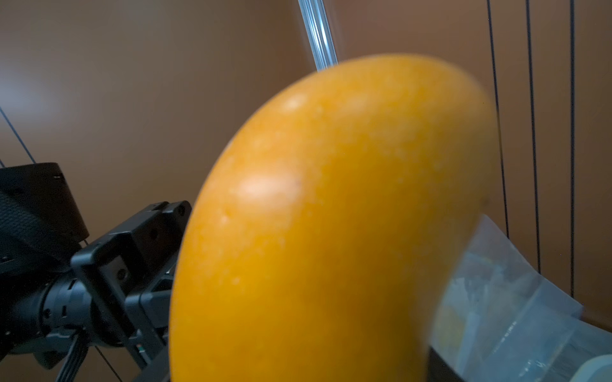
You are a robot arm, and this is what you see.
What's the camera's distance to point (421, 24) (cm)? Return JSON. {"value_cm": 37.7}
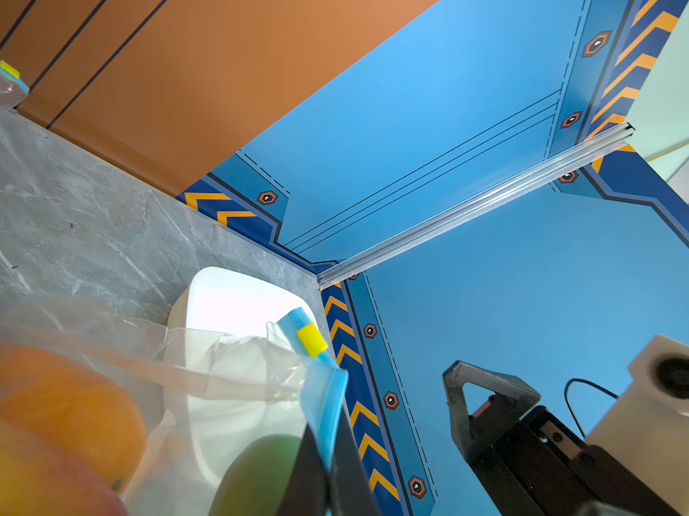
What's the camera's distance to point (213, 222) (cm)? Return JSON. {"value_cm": 63.2}
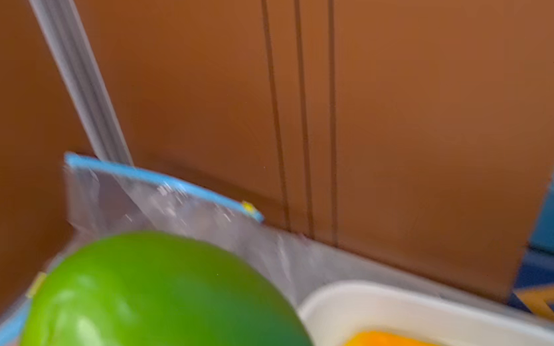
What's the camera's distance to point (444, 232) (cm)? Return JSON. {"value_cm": 57.4}
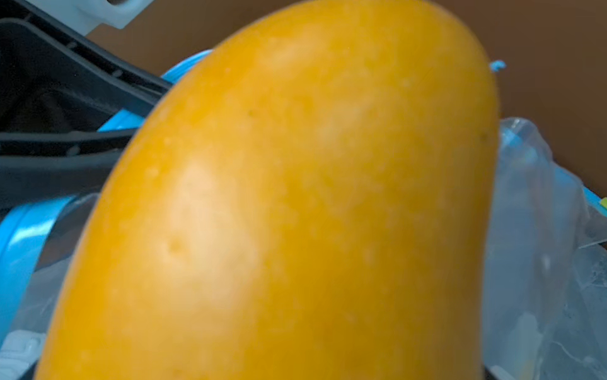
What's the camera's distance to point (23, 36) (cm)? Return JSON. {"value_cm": 10.5}
